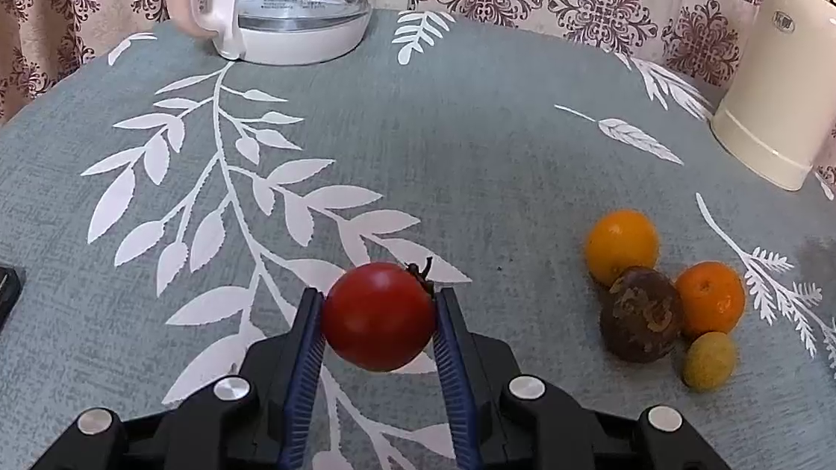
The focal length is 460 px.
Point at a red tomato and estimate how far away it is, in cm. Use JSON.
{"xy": [378, 313], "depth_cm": 10.9}
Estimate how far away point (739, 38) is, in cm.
47.0
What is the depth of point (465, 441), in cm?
7.2
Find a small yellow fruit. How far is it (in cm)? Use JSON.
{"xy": [709, 364], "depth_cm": 14.8}
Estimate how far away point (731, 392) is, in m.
0.151
